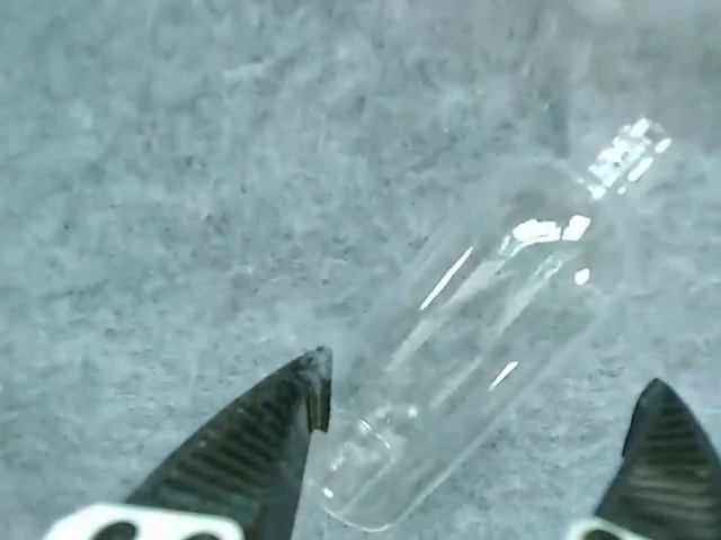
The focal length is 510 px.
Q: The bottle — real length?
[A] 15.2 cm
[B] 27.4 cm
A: [A] 15.2 cm
